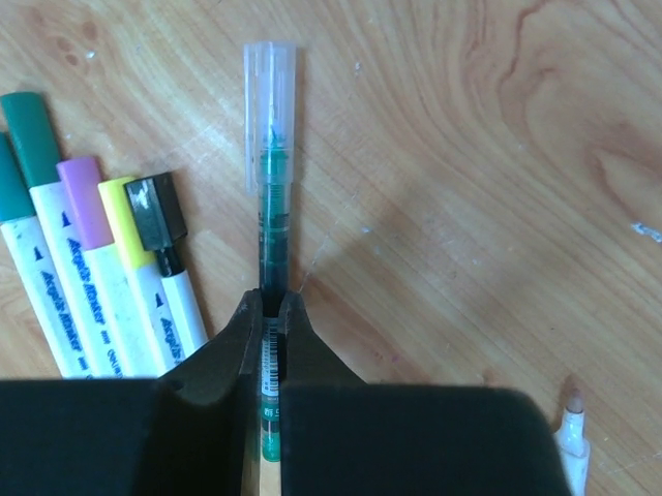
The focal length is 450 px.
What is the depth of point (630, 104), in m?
0.12
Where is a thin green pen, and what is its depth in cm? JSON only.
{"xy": [269, 56], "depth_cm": 13.0}
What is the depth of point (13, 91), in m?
0.15
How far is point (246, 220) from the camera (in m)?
0.15
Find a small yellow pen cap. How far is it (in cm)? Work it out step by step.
Position in the image: (134, 257)
Opposite edges: (115, 179), (137, 267)
Apparent size = √((137 - 115)² + (267 - 179)²) = 91 px
Real size ≈ 3.0 cm
Depth = focal length × real size / apparent size = 450 × 3.0 / 91 = 14.8 cm
